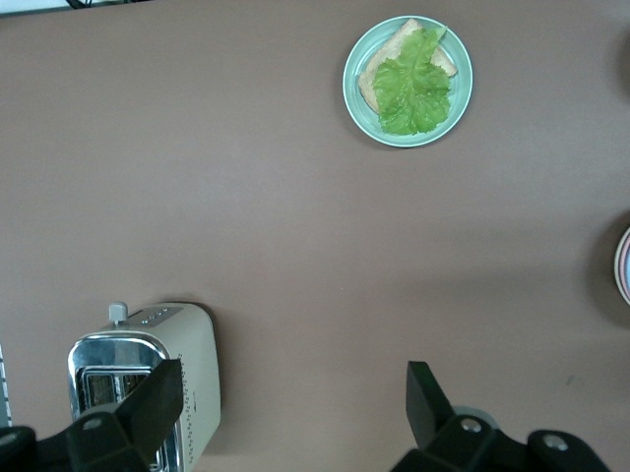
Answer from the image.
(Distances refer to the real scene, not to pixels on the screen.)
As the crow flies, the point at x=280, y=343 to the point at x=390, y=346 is 19.0 cm.
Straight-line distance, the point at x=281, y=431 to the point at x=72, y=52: 75.5 cm.
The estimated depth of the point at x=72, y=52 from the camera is 64.6 cm.
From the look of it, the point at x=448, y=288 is 63.2 cm from the camera.
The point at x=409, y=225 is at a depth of 62.7 cm.
